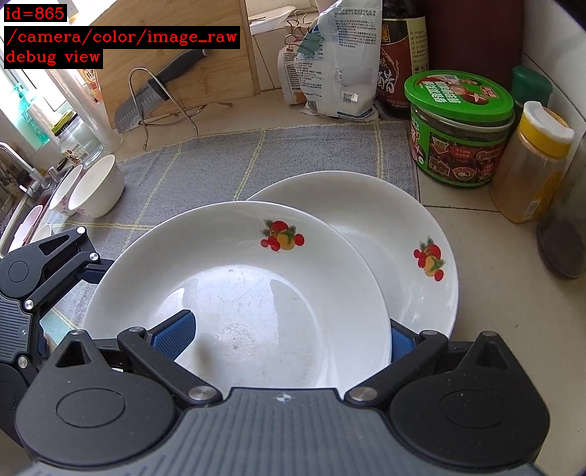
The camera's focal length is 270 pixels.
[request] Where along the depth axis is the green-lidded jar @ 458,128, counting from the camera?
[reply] About 0.159 metres
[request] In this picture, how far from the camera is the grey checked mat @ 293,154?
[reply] About 0.291 metres
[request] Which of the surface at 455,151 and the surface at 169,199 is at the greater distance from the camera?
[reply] The surface at 169,199
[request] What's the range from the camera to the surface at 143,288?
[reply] About 0.156 metres
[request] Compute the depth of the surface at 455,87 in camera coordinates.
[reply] About 0.169 metres
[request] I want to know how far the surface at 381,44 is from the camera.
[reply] About 0.204 metres
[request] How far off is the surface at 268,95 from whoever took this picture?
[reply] About 0.394 metres
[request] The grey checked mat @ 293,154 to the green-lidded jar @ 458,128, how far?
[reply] About 0.179 metres
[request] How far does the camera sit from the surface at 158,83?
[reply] About 0.314 metres
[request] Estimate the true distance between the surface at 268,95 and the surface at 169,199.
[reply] About 0.235 metres
